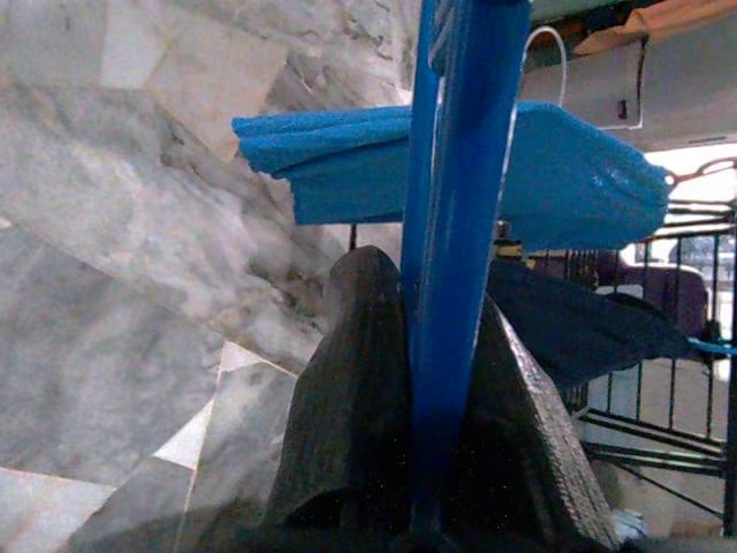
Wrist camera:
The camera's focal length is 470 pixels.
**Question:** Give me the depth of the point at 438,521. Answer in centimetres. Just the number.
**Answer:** 6.0

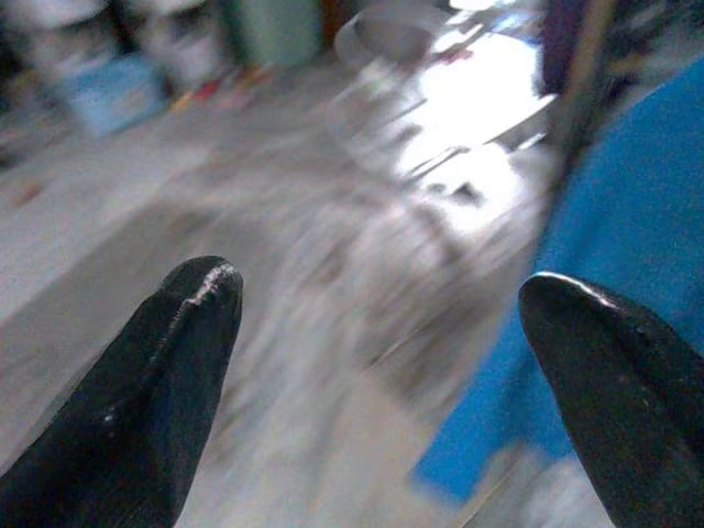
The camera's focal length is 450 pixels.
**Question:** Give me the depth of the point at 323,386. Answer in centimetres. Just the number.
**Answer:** 89.1

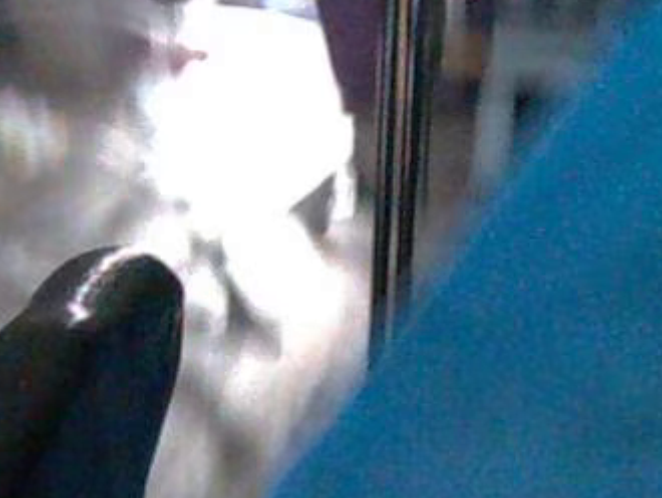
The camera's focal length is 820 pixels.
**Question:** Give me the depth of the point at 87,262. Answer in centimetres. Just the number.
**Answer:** 9.3

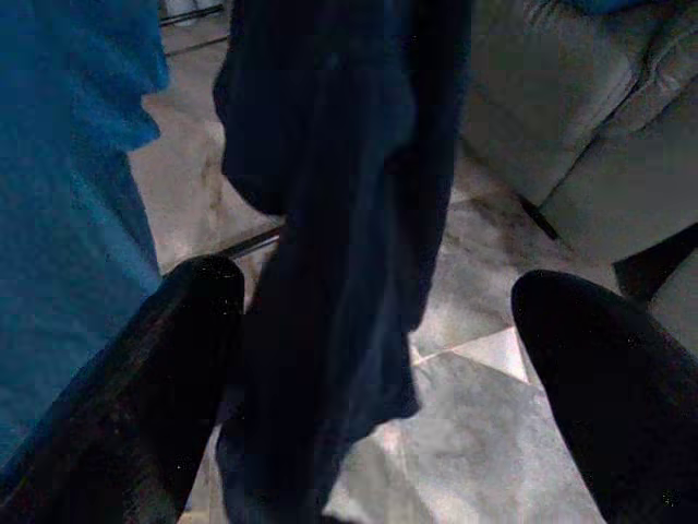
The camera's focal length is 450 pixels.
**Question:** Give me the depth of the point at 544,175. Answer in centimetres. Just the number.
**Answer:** 85.6

